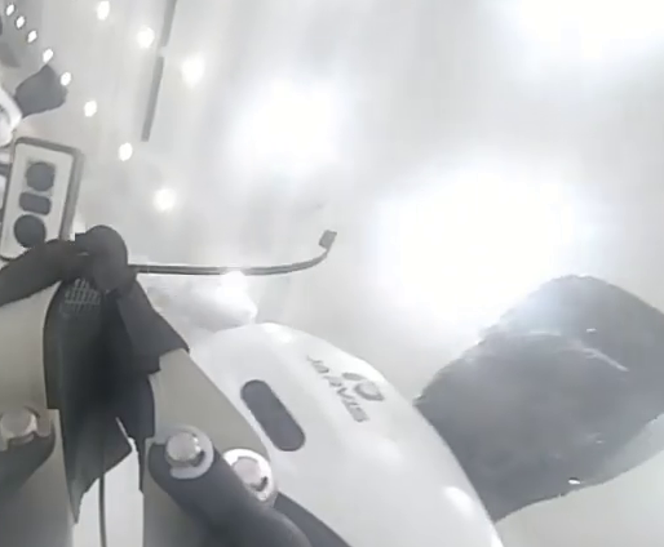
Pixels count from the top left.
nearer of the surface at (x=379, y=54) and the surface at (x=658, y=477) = surface at (x=658, y=477)
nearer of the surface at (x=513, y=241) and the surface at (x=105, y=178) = surface at (x=513, y=241)
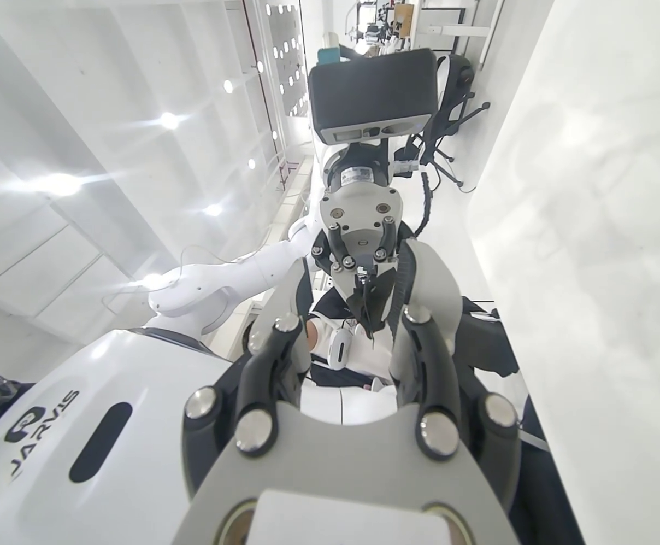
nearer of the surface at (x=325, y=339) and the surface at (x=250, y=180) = surface at (x=325, y=339)
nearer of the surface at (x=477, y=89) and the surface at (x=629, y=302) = surface at (x=629, y=302)
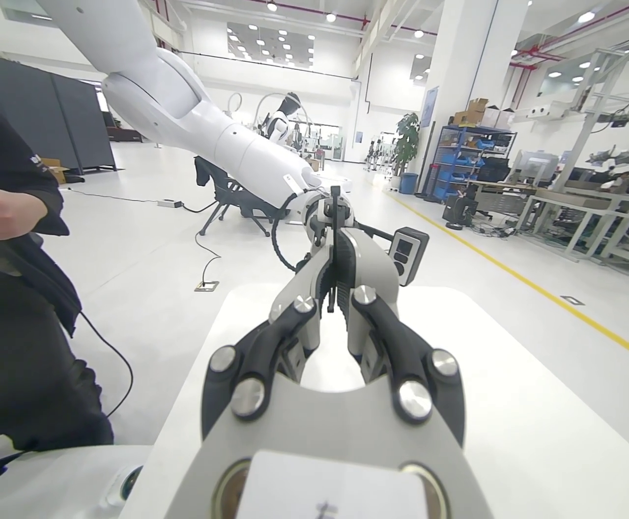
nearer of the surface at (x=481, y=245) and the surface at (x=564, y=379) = surface at (x=564, y=379)
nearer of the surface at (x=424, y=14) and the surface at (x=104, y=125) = surface at (x=104, y=125)
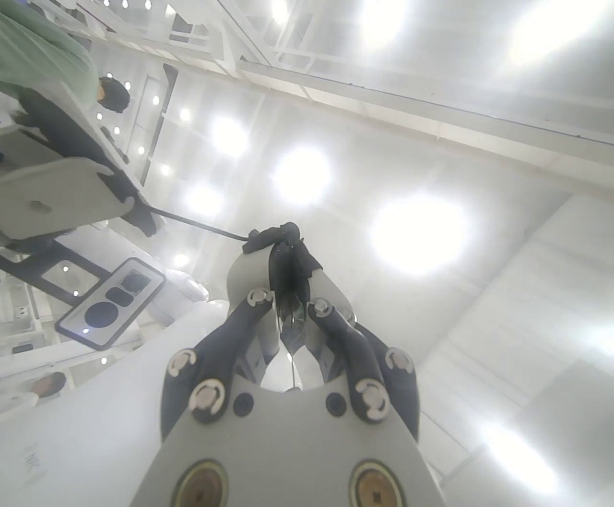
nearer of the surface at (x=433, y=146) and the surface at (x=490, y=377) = surface at (x=490, y=377)
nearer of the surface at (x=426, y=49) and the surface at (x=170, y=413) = surface at (x=170, y=413)
